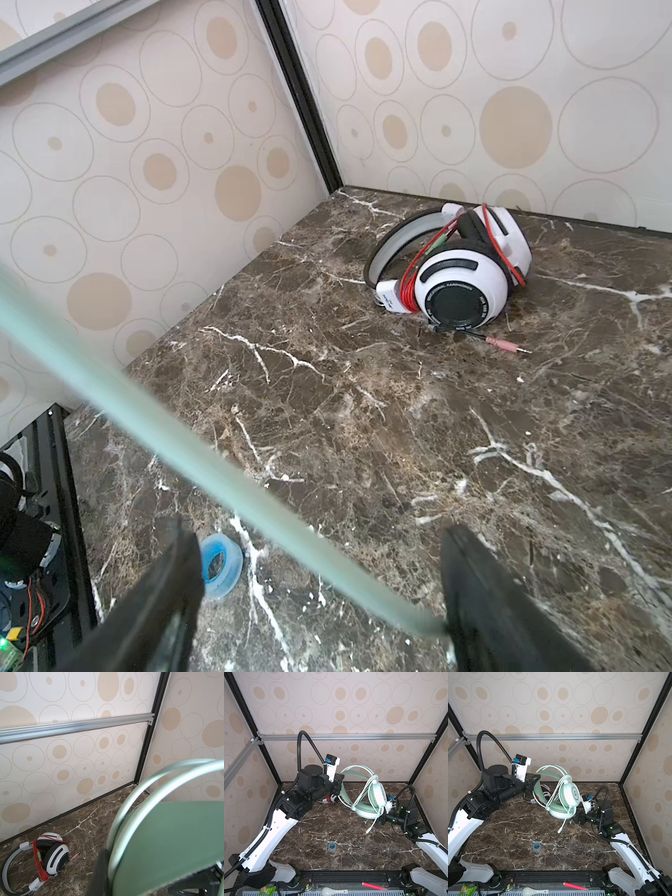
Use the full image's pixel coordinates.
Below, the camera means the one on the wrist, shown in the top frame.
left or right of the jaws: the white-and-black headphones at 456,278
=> right
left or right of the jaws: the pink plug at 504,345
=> right
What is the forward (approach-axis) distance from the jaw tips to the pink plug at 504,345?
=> Approximately 0.293 m.
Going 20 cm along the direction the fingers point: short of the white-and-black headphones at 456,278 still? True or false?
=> True.
